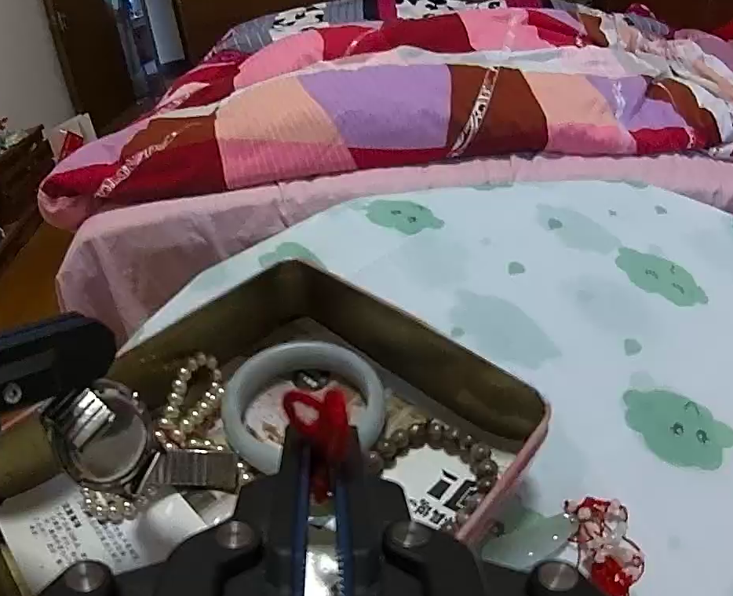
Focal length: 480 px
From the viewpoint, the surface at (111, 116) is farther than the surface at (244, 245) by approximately 242.9 cm.
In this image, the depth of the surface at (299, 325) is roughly 25.8 cm.
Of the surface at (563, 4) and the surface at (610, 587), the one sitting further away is the surface at (563, 4).
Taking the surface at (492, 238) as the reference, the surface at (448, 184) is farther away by 42.6 cm.
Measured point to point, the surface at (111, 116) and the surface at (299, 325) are 378.2 cm apart.
